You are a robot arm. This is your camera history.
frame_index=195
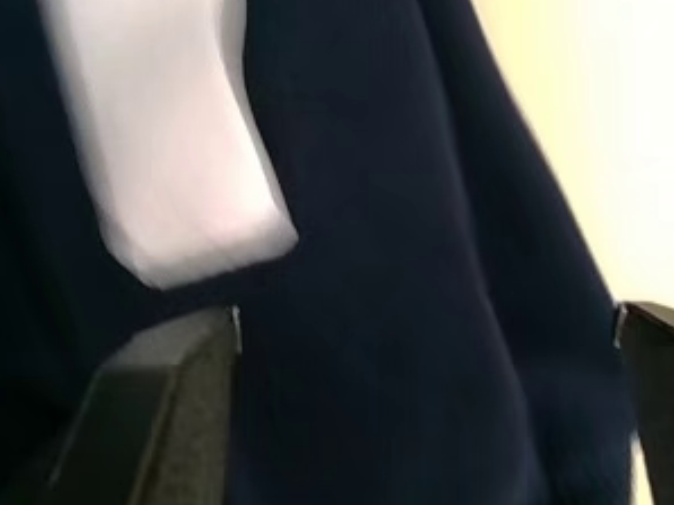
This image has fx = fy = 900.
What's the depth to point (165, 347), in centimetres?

8.9

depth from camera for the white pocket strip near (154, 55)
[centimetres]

10.8

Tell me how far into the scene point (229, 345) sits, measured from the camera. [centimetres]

10.8

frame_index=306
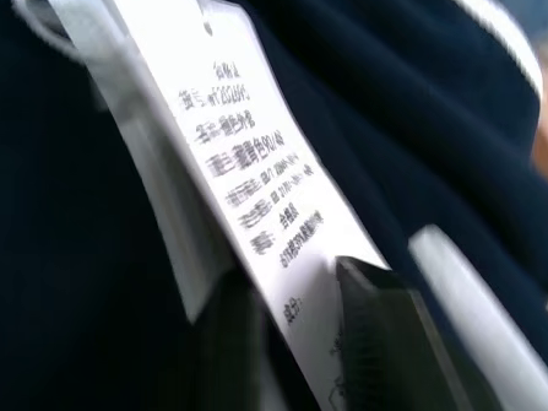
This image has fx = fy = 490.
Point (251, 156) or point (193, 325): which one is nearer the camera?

point (193, 325)

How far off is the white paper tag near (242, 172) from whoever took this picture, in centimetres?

9.2

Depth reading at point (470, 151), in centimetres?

14.2

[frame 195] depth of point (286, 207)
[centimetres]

11.6

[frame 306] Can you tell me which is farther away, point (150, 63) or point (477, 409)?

point (150, 63)

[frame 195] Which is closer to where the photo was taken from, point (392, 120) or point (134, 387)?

point (134, 387)

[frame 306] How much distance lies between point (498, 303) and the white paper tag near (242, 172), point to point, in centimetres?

7.8

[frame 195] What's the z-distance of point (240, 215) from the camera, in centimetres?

11.3

